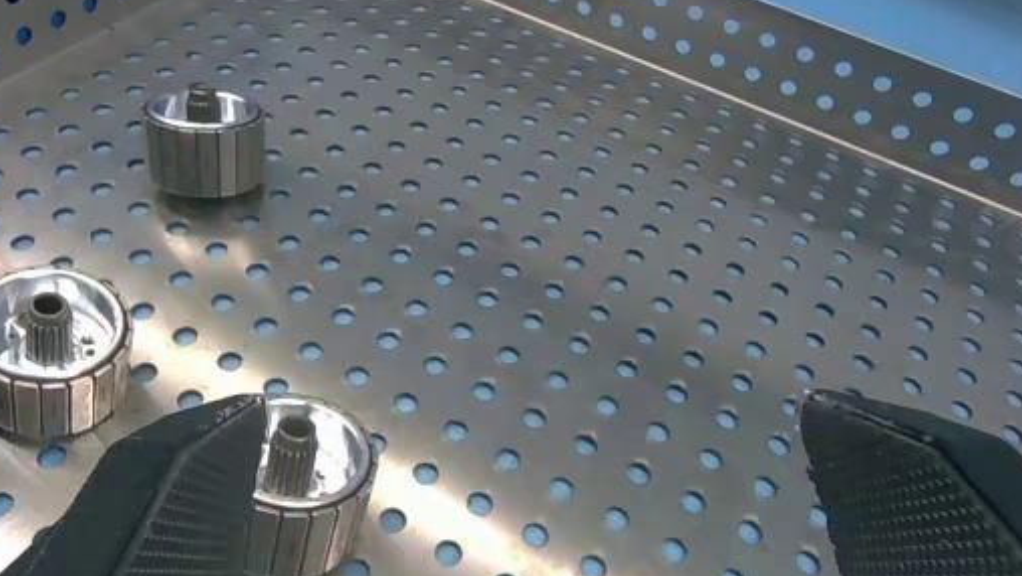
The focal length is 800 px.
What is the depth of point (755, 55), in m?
0.370
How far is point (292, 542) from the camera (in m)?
0.185
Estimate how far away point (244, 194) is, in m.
0.290
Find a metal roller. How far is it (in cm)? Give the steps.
Position in the image: (43, 333)
Edge pixels: (45, 268), (45, 438)
Size in the image = 438 - 268 = 170 px
Actual size ≈ 4.7 cm
Depth = focal length × actual size / size in the image = 800 × 4.7 / 170 = 22.1 cm
